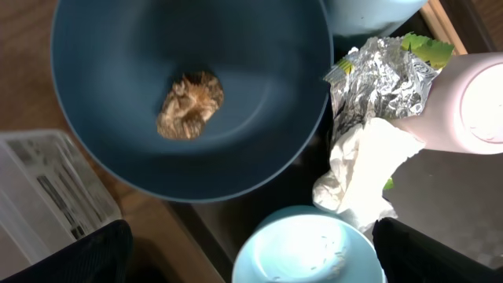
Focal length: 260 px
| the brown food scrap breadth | 0.039m |
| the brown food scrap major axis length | 0.060m |
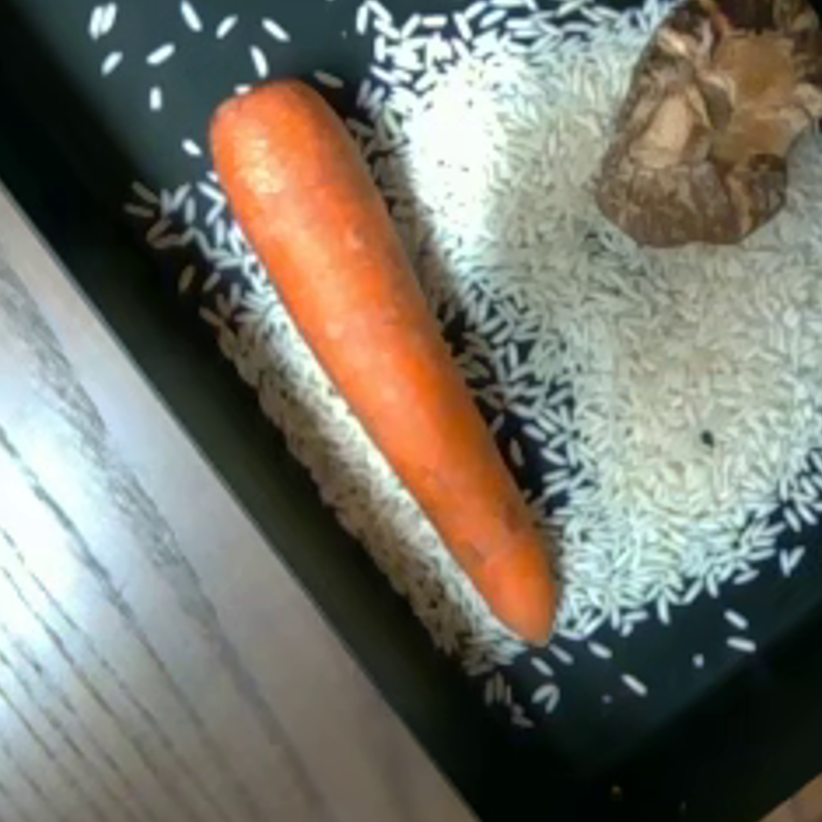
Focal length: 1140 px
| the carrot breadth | 0.023m |
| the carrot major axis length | 0.132m |
